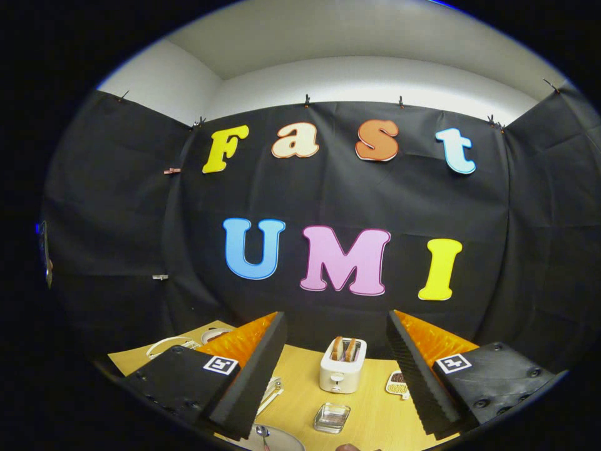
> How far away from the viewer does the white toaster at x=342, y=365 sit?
43.8 cm
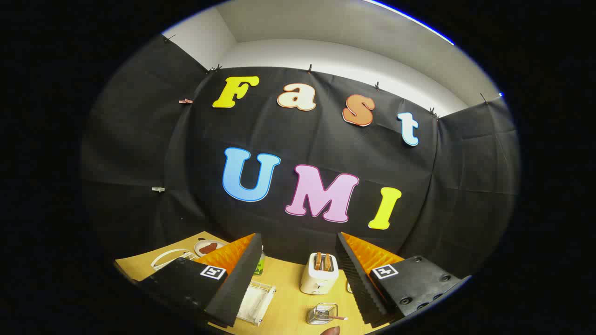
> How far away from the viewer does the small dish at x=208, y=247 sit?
58.4 cm
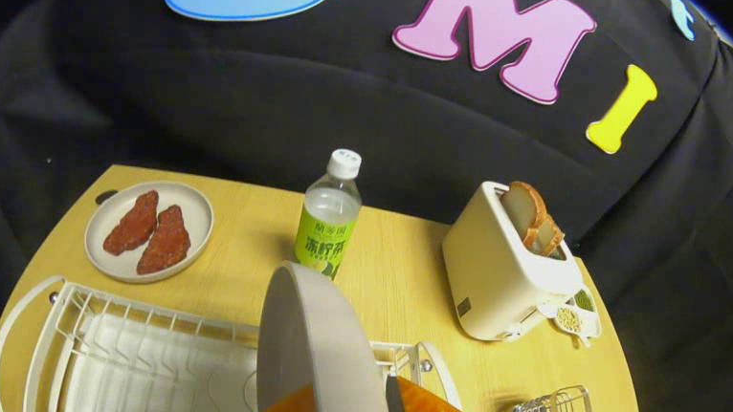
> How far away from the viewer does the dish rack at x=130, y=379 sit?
20.2 cm
